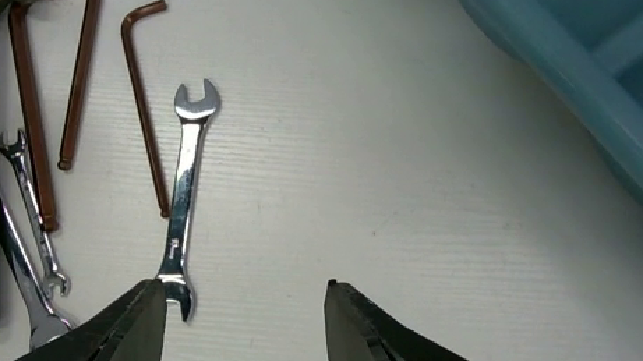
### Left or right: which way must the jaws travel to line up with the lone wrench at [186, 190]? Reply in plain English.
Easy: left.

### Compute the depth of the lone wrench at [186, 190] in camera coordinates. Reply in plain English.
Looks like 0.347 meters.

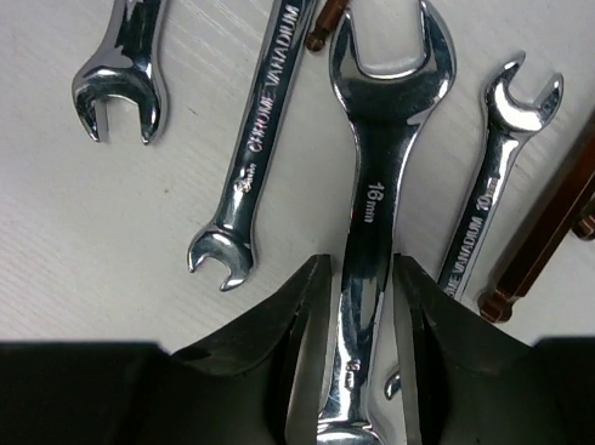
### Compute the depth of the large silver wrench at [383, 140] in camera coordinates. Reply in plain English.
Looks like 0.132 meters.

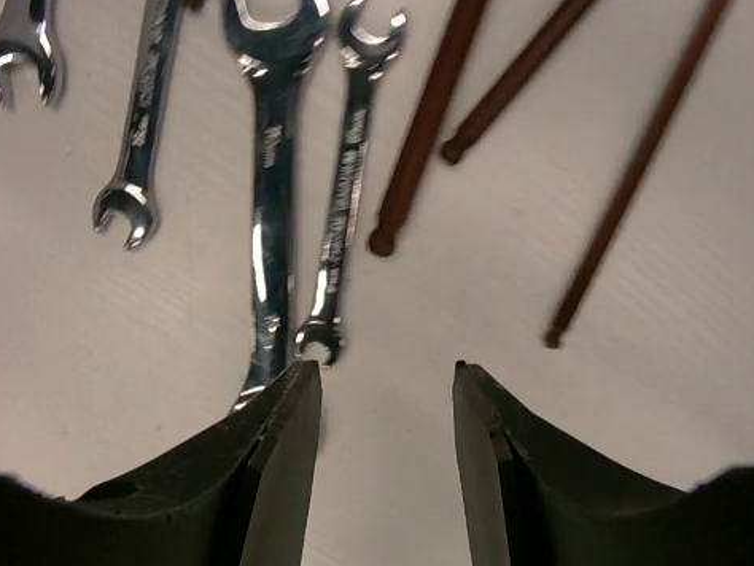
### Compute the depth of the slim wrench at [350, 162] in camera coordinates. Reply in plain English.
Looks like 0.201 meters.

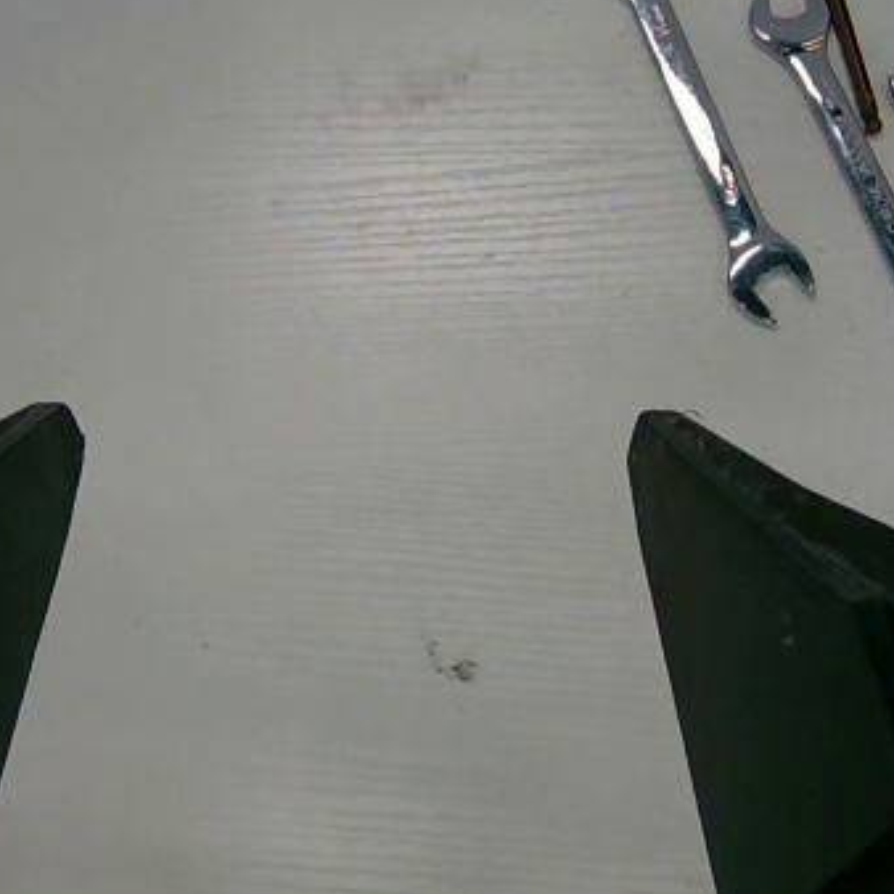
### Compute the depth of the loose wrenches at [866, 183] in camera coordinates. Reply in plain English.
Looks like 0.313 meters.

